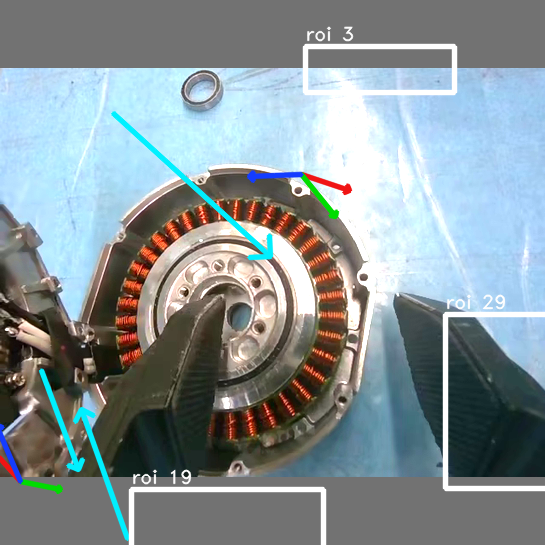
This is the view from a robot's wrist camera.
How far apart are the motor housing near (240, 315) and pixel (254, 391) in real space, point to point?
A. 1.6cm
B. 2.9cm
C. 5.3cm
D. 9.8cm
B
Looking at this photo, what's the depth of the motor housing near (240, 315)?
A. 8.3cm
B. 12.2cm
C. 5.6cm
B
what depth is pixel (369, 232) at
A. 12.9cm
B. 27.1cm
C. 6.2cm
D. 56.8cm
A
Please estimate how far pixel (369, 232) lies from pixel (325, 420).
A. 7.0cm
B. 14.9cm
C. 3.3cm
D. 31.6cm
A
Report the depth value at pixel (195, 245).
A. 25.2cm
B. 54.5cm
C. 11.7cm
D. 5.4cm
C
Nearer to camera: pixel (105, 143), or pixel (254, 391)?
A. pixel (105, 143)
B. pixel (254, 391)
B
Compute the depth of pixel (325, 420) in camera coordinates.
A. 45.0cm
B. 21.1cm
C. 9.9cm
C
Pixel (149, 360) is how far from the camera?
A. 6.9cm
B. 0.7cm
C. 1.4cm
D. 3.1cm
A
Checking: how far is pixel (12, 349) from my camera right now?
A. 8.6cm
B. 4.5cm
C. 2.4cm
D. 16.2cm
A
